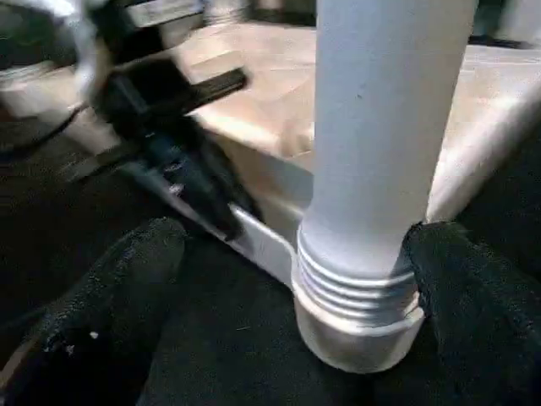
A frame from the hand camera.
From where the picture was taken, the spot at column 435, row 361 is about 17.4 centimetres away.
From where the picture was taken, the spot at column 133, row 90 is about 19.7 centimetres away.
From where the picture was taken, the spot at column 166, row 144 is about 21.3 centimetres away.
From where the picture was taken, the spot at column 52, row 295 is about 23.5 centimetres away.
